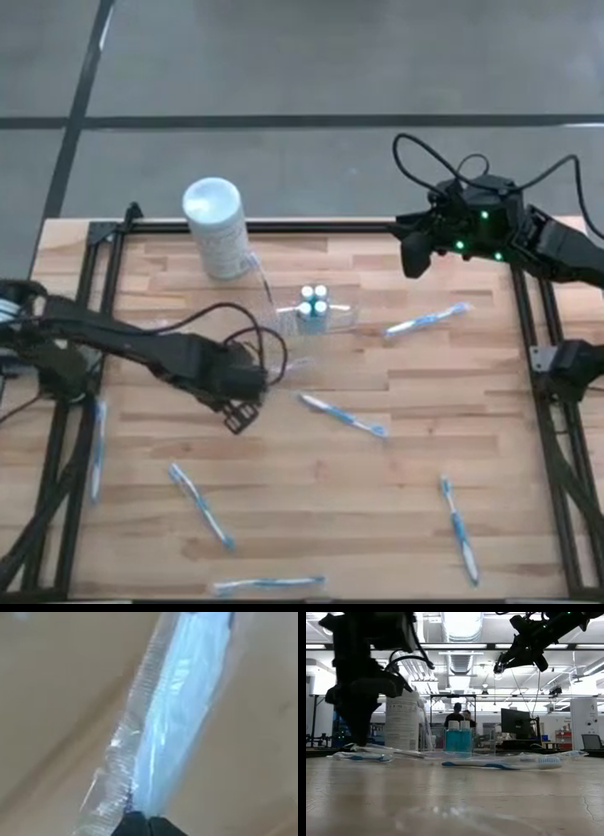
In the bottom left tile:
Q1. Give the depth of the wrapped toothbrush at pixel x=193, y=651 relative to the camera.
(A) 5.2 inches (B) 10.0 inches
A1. (A)

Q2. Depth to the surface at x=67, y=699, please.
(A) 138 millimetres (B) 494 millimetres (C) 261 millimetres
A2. (A)

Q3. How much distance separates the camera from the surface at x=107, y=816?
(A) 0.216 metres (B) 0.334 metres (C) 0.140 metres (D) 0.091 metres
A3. (C)

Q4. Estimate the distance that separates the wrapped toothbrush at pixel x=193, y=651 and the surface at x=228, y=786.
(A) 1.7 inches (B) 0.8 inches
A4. (A)

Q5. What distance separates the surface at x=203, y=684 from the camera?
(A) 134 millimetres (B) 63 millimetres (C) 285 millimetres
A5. (A)

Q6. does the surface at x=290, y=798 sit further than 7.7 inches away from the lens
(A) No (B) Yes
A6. (A)

